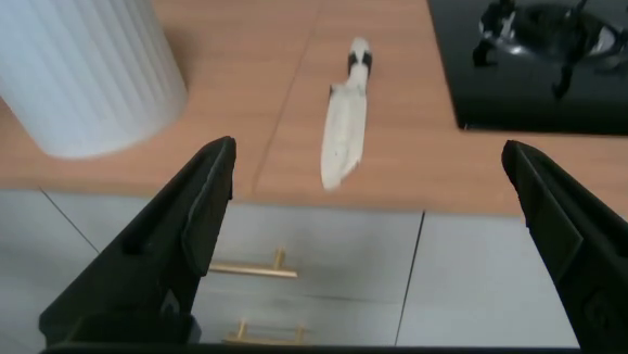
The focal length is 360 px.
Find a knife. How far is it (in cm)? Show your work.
Pixel: (347, 110)
Endpoints: (328, 112), (366, 116)
Span in the image = √((366 - 328)² + (116 - 112)²) = 38 px
Real span ≈ 4.1 cm
Distance = focal length · real span / span in the image = 360 · 4.1 / 38 = 38.8 cm
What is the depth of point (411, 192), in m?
0.322
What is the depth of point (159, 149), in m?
0.361
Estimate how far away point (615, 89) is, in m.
0.435
